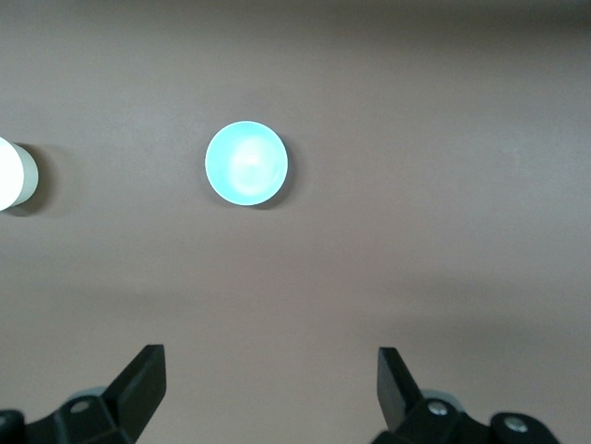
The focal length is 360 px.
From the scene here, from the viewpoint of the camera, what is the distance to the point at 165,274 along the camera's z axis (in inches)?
23.02

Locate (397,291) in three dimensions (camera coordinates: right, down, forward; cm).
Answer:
(15.9, 10.9, 56.1)

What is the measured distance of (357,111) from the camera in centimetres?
54.9

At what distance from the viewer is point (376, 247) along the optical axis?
56.0 cm

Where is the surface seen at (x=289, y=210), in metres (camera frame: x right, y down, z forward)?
(-0.009, -0.018, 0.565)

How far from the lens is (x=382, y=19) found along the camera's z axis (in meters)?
0.538

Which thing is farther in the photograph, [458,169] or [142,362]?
[458,169]

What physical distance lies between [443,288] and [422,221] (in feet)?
0.357

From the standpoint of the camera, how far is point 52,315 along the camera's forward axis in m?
0.601

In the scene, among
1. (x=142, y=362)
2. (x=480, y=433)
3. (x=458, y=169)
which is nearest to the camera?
(x=480, y=433)

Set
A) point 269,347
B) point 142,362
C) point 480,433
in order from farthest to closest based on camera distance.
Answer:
point 269,347 → point 142,362 → point 480,433

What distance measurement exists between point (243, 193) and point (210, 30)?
0.256 metres

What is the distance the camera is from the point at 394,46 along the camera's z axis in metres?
0.539

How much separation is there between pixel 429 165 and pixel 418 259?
14.4 cm

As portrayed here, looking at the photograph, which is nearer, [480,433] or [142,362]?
[480,433]

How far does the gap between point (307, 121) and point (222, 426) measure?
513mm

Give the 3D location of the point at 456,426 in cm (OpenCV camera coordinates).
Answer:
(4.4, 5.6, 9.7)

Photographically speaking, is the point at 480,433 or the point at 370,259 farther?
the point at 370,259

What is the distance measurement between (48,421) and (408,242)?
515mm

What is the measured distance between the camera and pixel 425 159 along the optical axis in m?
0.546

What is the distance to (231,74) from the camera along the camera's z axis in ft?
1.830

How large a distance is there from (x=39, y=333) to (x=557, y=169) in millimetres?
867

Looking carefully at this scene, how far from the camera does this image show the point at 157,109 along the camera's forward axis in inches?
22.39
